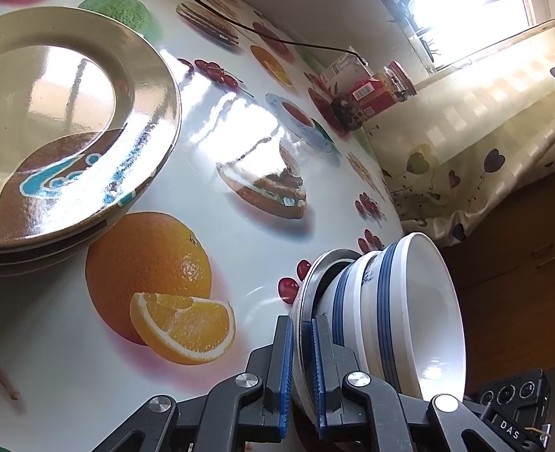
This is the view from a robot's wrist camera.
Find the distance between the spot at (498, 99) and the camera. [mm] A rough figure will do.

423 mm

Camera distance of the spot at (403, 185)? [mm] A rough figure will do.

602 mm

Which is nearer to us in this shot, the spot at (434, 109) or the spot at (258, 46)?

the spot at (258, 46)

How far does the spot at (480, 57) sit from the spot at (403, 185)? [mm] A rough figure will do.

382 mm

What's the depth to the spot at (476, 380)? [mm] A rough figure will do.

683 mm

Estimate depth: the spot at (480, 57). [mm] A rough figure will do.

426 mm

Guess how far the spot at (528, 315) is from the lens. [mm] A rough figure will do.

623 mm

